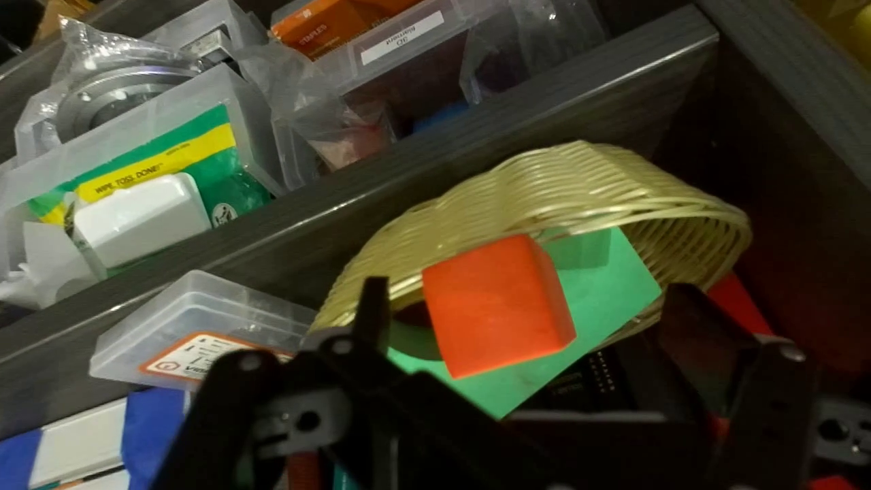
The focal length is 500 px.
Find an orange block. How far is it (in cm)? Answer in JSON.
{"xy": [497, 305], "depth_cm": 15.2}
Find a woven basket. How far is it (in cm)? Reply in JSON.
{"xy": [576, 188], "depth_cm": 20.7}
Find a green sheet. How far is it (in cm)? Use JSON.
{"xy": [609, 284], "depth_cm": 23.3}
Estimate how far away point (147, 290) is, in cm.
28.1
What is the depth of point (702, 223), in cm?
24.9
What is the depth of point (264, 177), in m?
0.426
